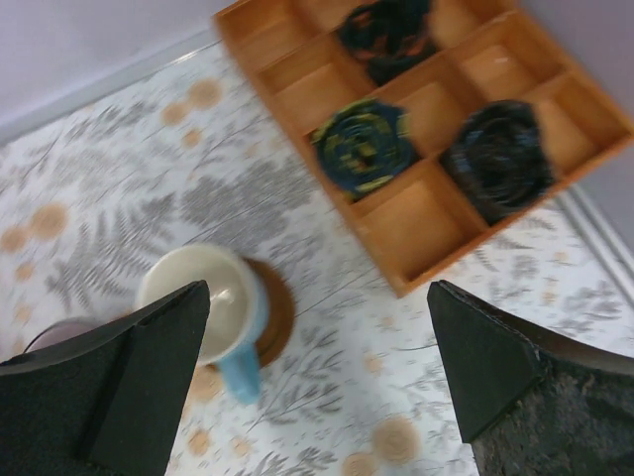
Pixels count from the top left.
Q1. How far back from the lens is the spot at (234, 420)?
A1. The spot at (234, 420) lies at roughly 349 millimetres from the camera.

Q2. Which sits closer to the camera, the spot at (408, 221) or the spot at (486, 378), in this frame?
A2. Between the spot at (408, 221) and the spot at (486, 378), the lens is nearest to the spot at (486, 378).

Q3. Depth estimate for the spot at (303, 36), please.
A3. The estimated depth of the spot at (303, 36) from the camera is 437 millimetres.

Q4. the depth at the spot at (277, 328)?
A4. Judging by eye, the spot at (277, 328) is 355 millimetres from the camera.

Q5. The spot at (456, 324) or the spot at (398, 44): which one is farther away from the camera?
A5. Between the spot at (398, 44) and the spot at (456, 324), the one that lies farther from the camera is the spot at (398, 44).

